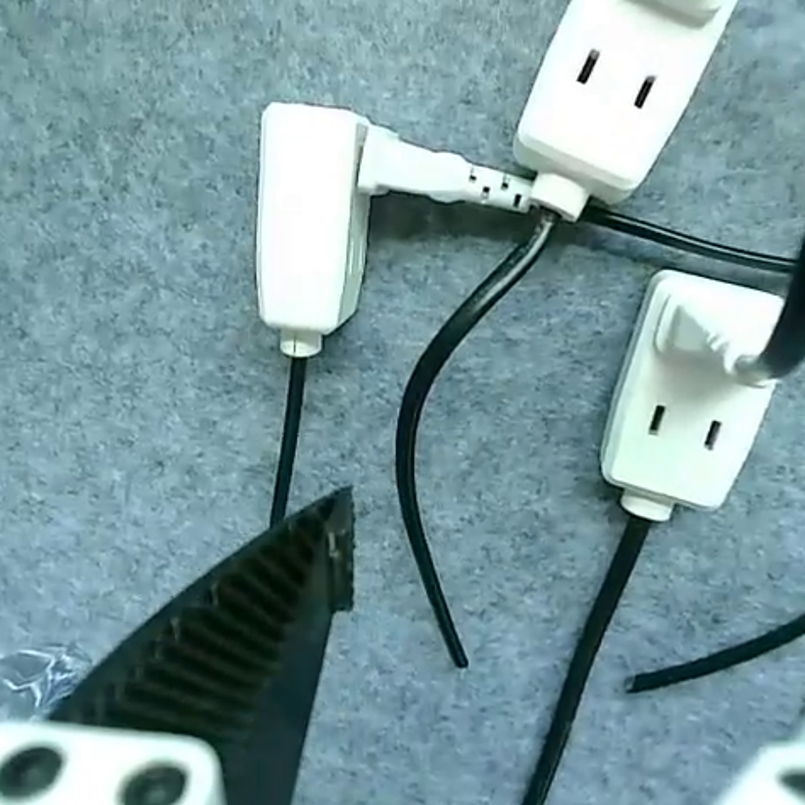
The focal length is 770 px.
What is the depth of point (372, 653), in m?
0.216
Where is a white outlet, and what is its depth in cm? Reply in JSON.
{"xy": [619, 87], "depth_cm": 14.6}
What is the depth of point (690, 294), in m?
0.155
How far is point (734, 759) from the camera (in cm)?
19.9
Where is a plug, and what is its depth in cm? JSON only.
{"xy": [697, 323], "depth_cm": 14.1}
